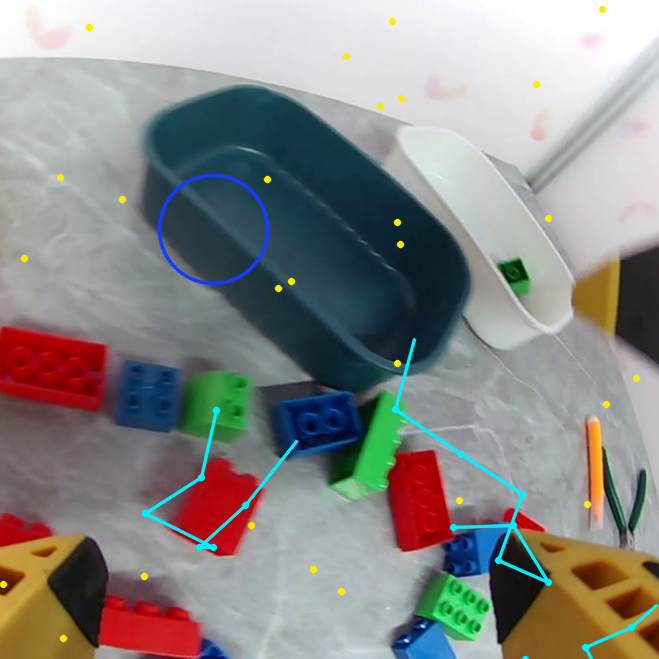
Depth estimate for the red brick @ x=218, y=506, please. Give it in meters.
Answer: Approximately 0.207 m
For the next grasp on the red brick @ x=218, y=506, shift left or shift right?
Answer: Left
